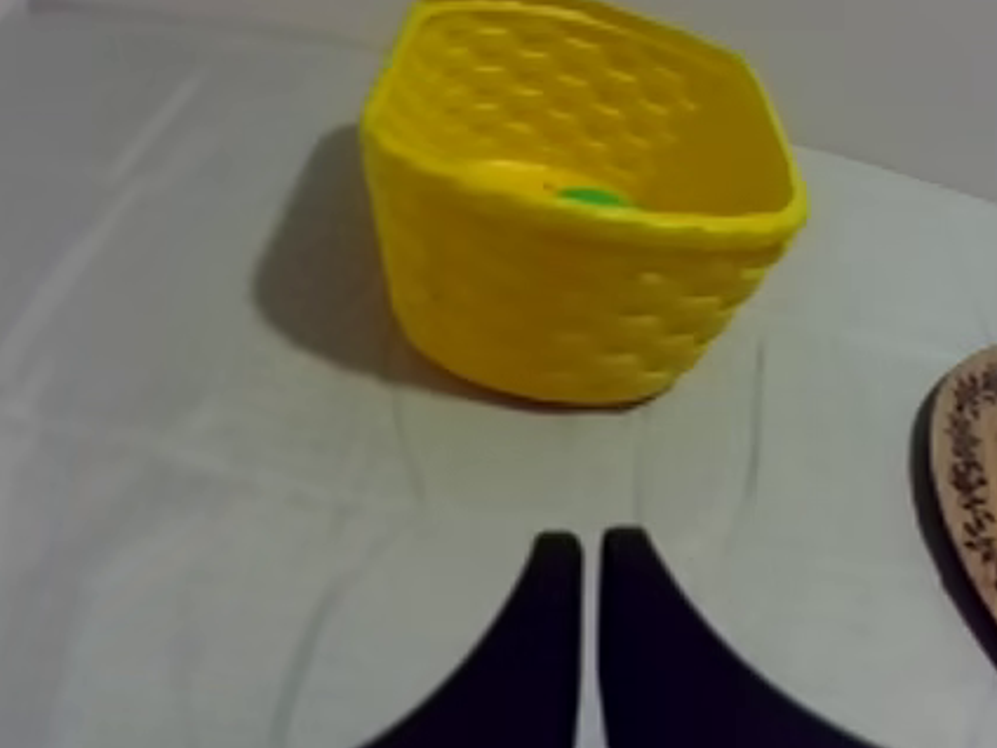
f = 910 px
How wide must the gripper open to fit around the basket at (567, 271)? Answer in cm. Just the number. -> 17
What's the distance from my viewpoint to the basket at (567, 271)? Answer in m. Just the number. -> 0.34
